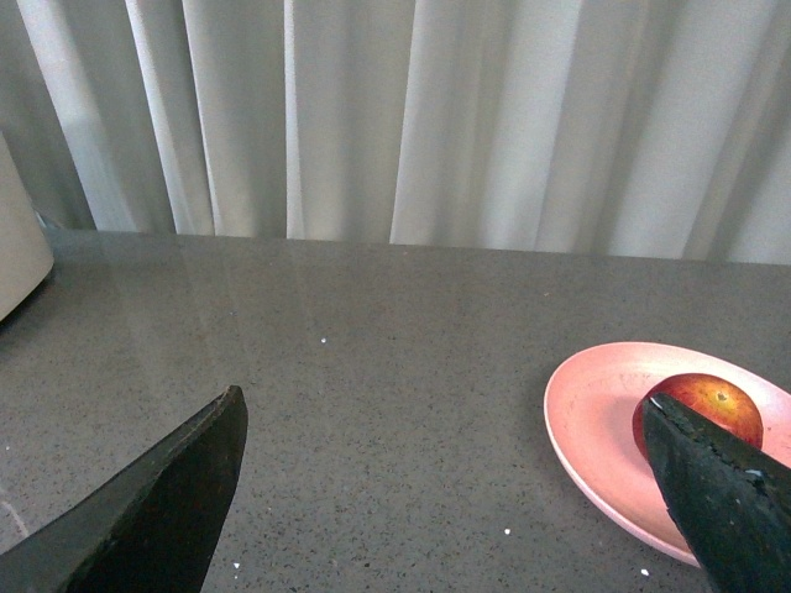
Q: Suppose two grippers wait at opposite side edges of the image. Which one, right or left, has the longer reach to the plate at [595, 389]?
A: left
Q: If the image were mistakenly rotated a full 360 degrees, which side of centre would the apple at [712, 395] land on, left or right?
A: right
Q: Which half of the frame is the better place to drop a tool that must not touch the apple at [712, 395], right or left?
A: left
